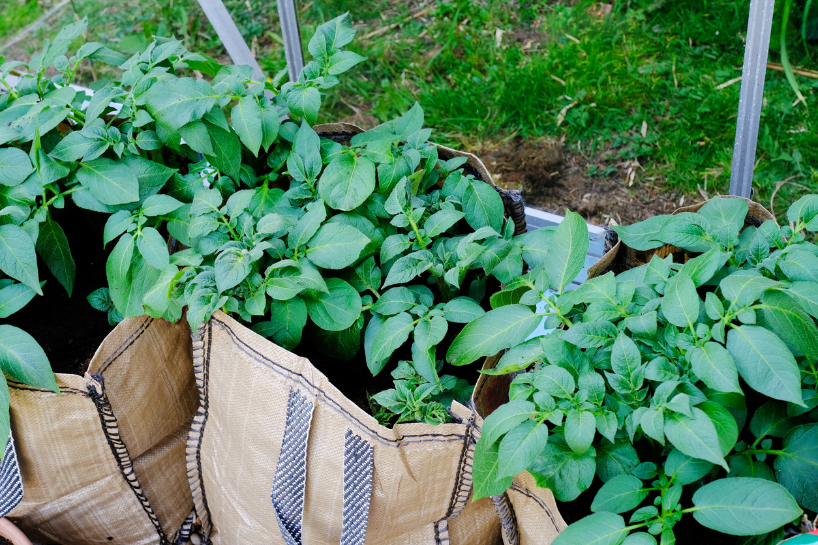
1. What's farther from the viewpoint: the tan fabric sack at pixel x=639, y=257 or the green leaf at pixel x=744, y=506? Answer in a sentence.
In this photo, of the tan fabric sack at pixel x=639, y=257 and the green leaf at pixel x=744, y=506, the more distant one is the tan fabric sack.
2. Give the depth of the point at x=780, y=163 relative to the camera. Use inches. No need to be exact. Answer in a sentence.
The range from the camera to the point at x=780, y=163 is 69 inches.
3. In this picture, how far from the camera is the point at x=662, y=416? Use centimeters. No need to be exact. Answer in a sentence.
Looking through the camera, the point at x=662, y=416 is about 90 centimeters away.
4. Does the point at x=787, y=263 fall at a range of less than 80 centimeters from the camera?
no
